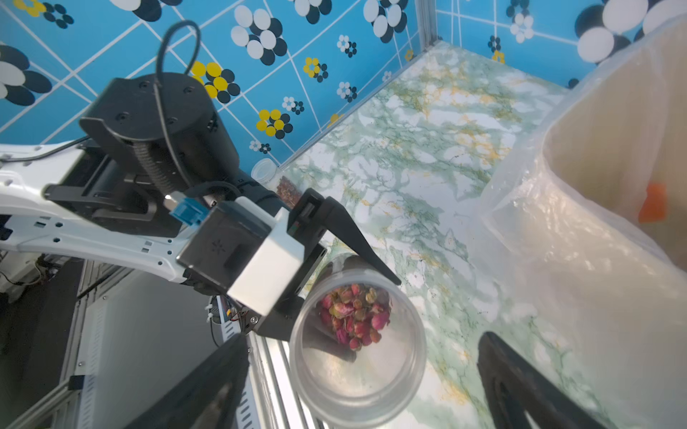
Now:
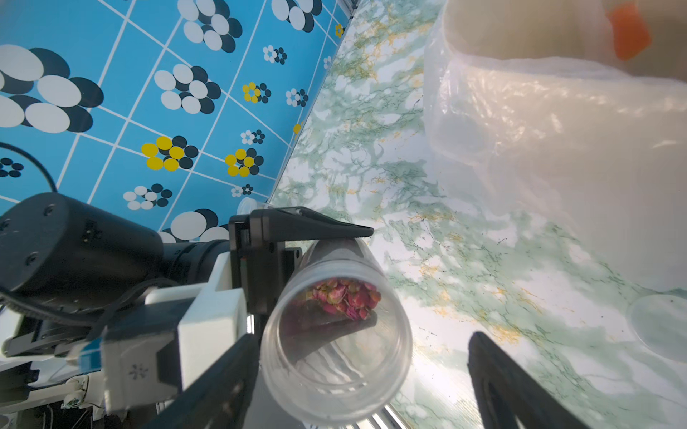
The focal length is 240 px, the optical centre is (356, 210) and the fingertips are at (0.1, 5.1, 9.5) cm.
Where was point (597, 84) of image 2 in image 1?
[651, 258]
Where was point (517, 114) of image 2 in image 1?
[579, 242]
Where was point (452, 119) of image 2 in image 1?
[517, 212]
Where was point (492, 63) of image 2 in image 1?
[577, 196]
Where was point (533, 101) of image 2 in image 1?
[598, 242]
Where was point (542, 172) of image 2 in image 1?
[574, 291]
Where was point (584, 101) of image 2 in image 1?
[638, 265]
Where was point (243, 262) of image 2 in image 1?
[294, 227]
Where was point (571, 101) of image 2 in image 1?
[628, 259]
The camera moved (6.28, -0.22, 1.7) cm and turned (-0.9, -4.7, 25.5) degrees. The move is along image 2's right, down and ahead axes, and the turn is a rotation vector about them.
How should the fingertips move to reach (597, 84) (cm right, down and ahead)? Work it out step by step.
Same point in image 1: (651, 258)
Lens distortion: small
Corrected for the turn = (651, 258) rotated by (0.9, 4.7, -25.5) degrees = (696, 108)
Disparity in x = 696 − 597 = 99 px
Pixels from centre = 696 − 356 = 340 px
Depth = (focal length × move right − pixels from centre × move ahead) ÷ disparity = (240 × 6.28 − 340 × 1.7) ÷ 99 = (1507.2 − 578) ÷ 99 = 929.2 ÷ 99 = 9.4 cm
Right of the camera ≈ 9.5 cm
Down from the camera ≈ -4.6 cm
Offset = (right, down, depth) − fingertips = (9.5, -4.6, 9.4) − (0.1, 5.1, 9.5) = (9.4, -9.7, -0.1) cm
Would the fingertips close on that exact spot? no
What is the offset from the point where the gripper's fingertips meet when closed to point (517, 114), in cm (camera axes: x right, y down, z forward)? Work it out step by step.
Same point in image 1: (579, 242)
Lens distortion: small
Corrected for the turn = (579, 242) rotated by (0.9, 4.7, -25.5) degrees = (609, 129)
Disparity in x = 609 − 517 = 92 px
Pixels from centre = 609 − 356 = 253 px
Depth = (focal length × move right − pixels from centre × move ahead) ÷ disparity = (240 × 6.28 − 253 × 1.7) ÷ 92 = (1507.2 − 430.1) ÷ 92 = 1077.1 ÷ 92 = 11.7 cm
Right of the camera ≈ 7.8 cm
Down from the camera ≈ -4.4 cm
Offset = (right, down, depth) − fingertips = (7.8, -4.4, 11.7) − (0.1, 5.1, 9.5) = (7.7, -9.5, 2.2) cm
Would the fingertips close on that exact spot? no
